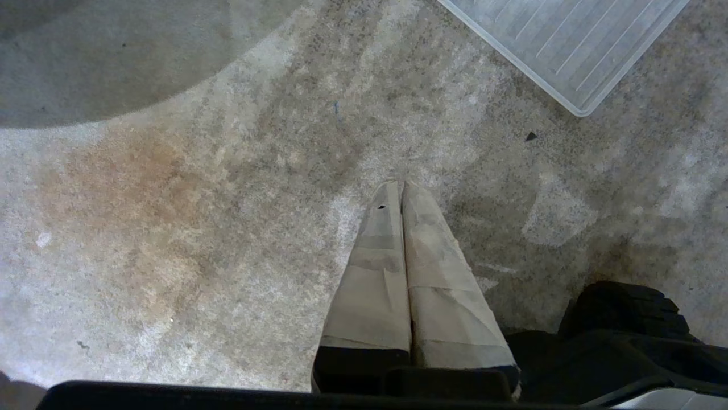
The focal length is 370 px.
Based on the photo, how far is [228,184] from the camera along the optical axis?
1.617 feet

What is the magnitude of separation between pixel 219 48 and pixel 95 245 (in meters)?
0.331

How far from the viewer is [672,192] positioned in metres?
0.480

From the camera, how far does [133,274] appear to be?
0.529 m

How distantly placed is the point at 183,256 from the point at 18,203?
9.37 inches

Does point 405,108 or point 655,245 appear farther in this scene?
point 655,245

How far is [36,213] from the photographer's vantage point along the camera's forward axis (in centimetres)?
51.0

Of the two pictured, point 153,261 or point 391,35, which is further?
point 153,261

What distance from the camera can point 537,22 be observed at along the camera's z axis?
17.09 inches

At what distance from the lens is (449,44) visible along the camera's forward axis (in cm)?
44.4

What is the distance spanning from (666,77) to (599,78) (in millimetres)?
83

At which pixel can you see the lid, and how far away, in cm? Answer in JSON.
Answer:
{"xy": [569, 46], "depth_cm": 43.9}

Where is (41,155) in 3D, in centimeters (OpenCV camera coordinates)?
(-43.4, -7.5, 49.0)

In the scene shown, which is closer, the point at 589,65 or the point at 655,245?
the point at 589,65

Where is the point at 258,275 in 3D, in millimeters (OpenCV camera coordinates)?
(-151, 93, 524)

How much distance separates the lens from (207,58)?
1.491 ft

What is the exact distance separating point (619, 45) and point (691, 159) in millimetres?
178

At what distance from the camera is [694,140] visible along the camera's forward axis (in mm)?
463
